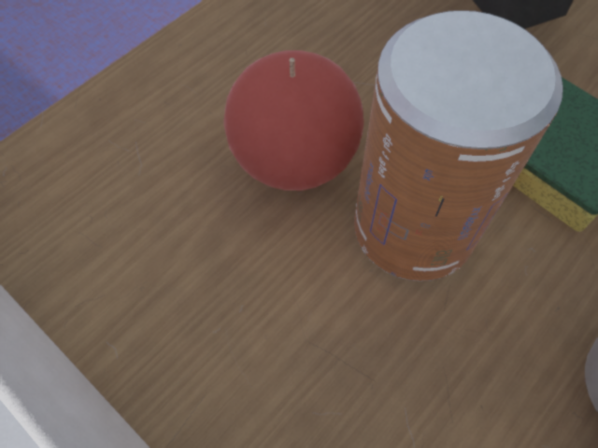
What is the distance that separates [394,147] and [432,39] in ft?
0.137

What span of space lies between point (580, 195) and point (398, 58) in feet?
0.478

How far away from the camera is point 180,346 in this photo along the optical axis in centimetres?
27.1

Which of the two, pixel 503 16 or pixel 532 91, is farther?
pixel 503 16

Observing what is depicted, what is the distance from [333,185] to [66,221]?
152 millimetres

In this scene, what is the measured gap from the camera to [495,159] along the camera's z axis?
19.0 cm

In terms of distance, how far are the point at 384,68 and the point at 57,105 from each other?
0.239 m

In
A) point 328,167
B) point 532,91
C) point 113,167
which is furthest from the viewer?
point 113,167

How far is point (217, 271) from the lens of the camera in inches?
11.46

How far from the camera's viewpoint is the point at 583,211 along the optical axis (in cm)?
28.6

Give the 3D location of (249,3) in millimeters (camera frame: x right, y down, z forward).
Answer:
(-35, -159, 393)

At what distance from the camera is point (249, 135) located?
0.879ft

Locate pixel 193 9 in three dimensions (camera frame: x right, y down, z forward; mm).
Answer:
(-75, -153, 390)

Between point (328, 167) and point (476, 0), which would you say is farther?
point (476, 0)

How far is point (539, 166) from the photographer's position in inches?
11.47

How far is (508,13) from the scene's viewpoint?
1.173ft

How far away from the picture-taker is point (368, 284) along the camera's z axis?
11.28 inches
